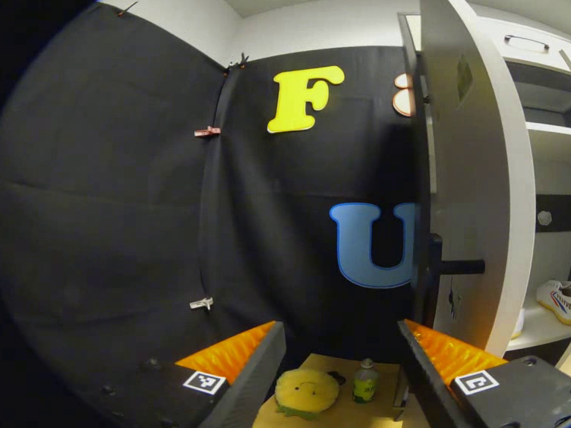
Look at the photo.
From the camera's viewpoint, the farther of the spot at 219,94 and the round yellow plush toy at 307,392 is the spot at 219,94.
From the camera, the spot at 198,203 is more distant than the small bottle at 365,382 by 38.3cm.
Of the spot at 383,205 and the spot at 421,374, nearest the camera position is the spot at 421,374.
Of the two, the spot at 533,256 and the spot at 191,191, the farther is the spot at 191,191.
